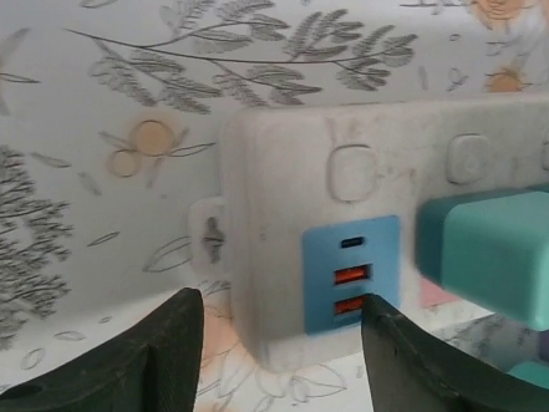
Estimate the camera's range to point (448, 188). About 15.3 cm
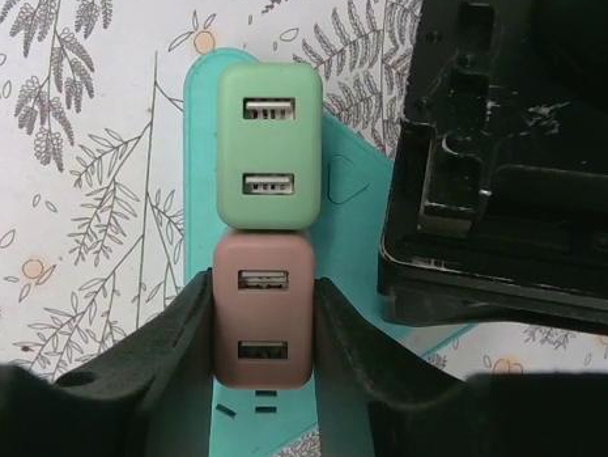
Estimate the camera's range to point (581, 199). About 9.1 cm
